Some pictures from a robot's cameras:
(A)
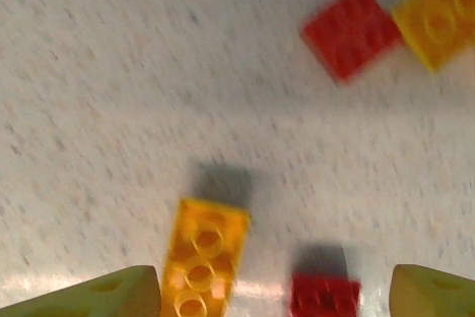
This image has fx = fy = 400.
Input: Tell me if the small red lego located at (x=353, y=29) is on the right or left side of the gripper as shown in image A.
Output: right
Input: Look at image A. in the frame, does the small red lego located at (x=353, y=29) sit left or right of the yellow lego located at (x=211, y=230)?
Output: right
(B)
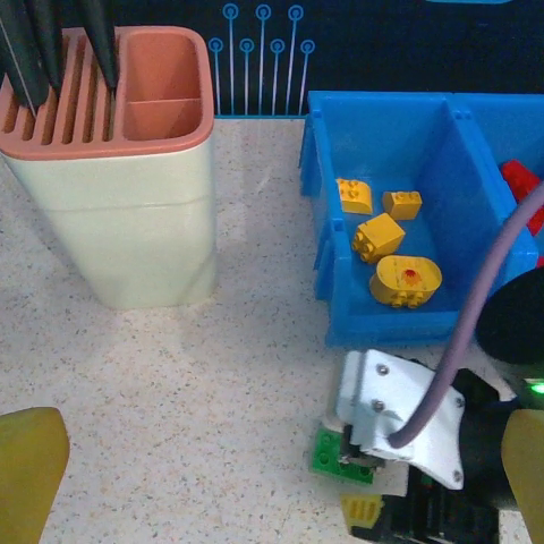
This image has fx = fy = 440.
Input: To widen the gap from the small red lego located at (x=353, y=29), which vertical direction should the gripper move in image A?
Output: down
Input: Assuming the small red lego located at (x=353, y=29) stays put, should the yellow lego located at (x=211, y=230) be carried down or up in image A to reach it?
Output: up
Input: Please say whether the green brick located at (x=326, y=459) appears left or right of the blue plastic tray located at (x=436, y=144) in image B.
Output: left
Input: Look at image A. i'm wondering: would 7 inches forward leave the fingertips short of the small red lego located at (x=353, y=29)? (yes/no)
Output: no
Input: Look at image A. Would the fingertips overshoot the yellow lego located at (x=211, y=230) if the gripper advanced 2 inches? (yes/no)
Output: no
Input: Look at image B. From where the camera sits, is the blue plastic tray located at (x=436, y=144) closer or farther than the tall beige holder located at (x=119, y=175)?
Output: farther
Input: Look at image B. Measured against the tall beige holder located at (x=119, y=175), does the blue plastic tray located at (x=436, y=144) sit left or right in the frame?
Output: right
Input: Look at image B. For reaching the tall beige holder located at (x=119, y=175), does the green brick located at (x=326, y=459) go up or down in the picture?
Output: up
